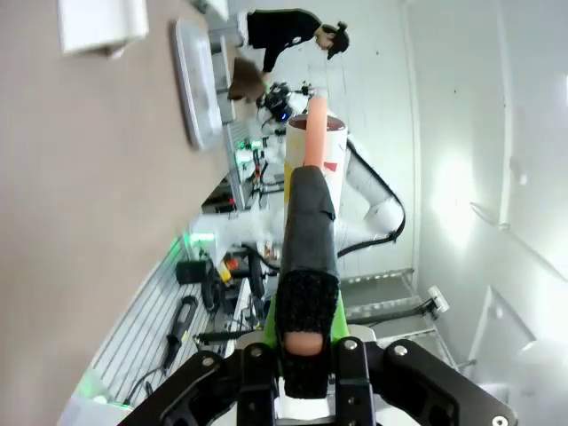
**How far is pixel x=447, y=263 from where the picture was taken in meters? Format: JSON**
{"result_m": 3.57}

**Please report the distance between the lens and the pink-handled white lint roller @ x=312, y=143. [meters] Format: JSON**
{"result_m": 0.18}

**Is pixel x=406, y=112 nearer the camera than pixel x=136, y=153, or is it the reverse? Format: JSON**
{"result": "pixel x=136, y=153"}

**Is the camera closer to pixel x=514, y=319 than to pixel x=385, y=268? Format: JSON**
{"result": true}

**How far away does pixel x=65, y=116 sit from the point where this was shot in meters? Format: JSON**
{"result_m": 0.29}

